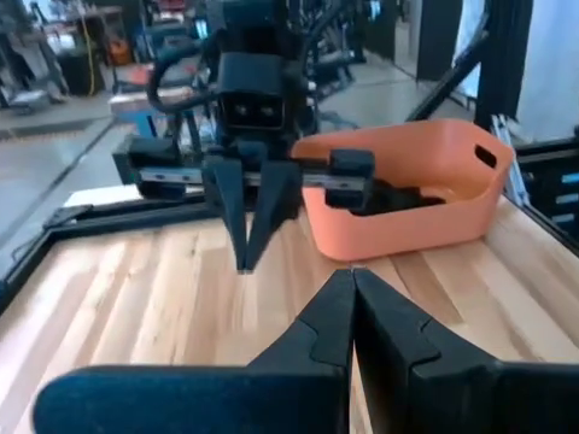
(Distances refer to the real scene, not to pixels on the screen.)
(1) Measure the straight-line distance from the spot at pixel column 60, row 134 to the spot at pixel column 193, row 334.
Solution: 4.66m
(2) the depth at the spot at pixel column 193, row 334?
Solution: 0.44m
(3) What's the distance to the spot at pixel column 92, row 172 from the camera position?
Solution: 3.34m
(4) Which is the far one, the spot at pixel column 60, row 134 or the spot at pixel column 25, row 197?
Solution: The spot at pixel column 60, row 134
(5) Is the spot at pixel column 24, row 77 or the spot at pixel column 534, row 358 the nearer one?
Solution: The spot at pixel column 534, row 358
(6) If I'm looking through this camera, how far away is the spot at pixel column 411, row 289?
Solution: 0.45m
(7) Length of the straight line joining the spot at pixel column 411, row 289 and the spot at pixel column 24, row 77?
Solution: 5.95m
